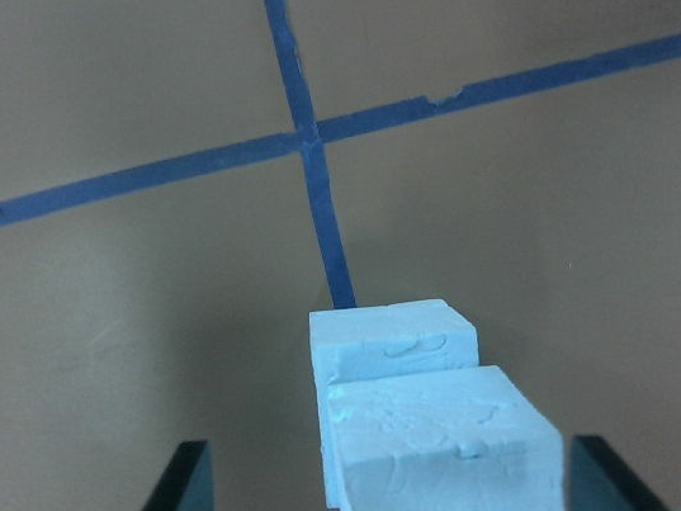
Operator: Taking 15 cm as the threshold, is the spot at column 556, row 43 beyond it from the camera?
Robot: yes
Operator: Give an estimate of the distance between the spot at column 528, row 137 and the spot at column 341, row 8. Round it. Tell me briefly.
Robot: 10 cm
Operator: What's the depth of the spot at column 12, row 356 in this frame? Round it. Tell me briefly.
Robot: Estimated at 26 cm.
